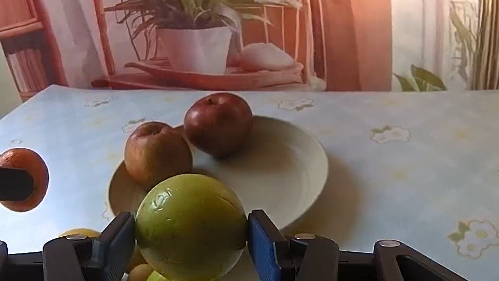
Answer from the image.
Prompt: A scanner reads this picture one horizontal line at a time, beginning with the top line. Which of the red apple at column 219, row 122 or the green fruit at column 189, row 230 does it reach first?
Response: the red apple

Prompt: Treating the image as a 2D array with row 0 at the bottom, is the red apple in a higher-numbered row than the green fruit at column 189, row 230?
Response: yes

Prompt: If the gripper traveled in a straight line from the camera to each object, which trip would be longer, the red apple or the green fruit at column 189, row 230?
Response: the red apple

